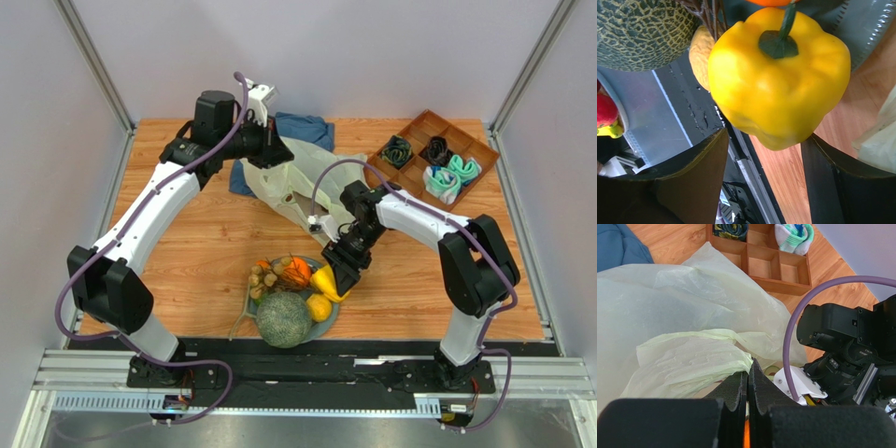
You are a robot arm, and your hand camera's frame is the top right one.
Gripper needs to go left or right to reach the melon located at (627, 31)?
Left
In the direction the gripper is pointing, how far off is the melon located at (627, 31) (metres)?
Roughly 0.033 m
